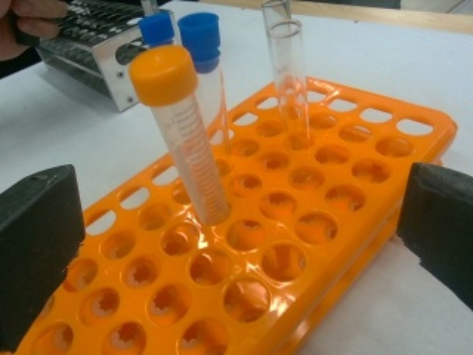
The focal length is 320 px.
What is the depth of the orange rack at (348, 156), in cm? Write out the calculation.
Actual size ≈ 12.6 cm
Opposite edges: (142, 170), (321, 318)
Size in pixels = sqrt((321 - 142)^2 + (318 - 170)^2) = 232 px
Depth = focal length * actual size / size in pixels = 320 * 12.6 / 232 = 17.4 cm
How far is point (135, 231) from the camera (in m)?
0.16
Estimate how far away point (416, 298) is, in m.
0.16
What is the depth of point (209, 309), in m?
0.13
